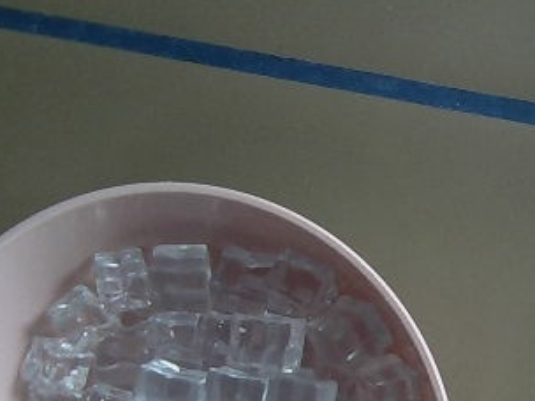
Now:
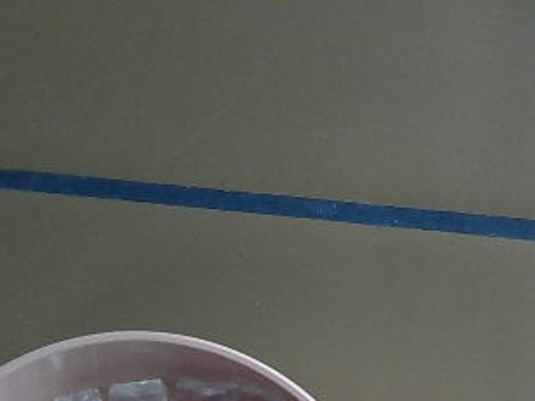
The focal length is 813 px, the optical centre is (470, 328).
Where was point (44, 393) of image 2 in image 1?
[85, 246]
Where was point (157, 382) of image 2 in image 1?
[202, 248]
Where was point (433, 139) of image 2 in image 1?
[505, 20]
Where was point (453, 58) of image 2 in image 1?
out of view
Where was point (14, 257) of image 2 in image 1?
[54, 110]
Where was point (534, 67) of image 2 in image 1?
out of view
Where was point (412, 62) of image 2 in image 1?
out of view
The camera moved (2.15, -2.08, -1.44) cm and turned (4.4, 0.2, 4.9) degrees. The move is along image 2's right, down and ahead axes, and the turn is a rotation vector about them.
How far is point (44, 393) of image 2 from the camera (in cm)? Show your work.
Match in image 1: (85, 246)
Lens distortion: small
With the camera's turn undone = (85, 246) rotated by (-4.4, -0.2, -4.9) degrees = (80, 342)
Disparity in y = 342 - 393 = -51 px
Pixels from centre = 342 - 328 = 14 px
Depth = (focal length * move down - pixels from centre * move ahead) / disparity = (813 * (-2.08) - 14 * (-1.44)) / (-51) = (-1691.04 - (-20.16)) / (-51) = -1670.88 / (-51) = 32.8 cm
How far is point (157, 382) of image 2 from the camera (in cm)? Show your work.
Match in image 1: (202, 248)
Lens distortion: small
With the camera's turn undone = (202, 248) rotated by (-4.4, -0.2, -4.9) degrees = (197, 334)
Disparity in y = 334 - 382 = -48 px
Pixels from centre = 334 - 328 = 6 px
Depth = (focal length * move down - pixels from centre * move ahead) / disparity = (813 * (-2.08) - 6 * (-1.44)) / (-48) = (-1691.04 - (-8.64)) / (-48) = -1682.4 / (-48) = 35.1 cm
